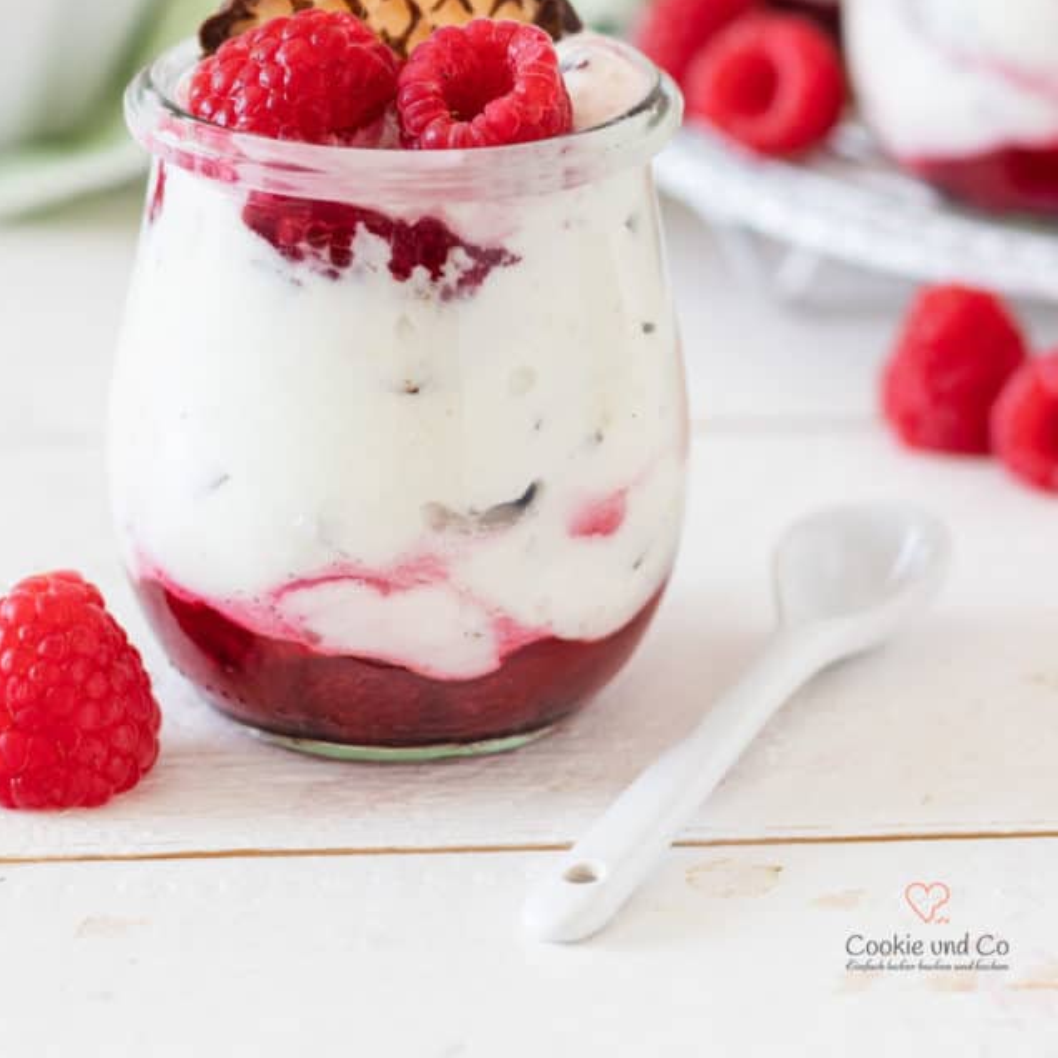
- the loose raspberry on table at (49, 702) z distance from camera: 0.483 metres
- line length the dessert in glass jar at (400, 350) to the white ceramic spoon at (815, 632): 0.078 metres
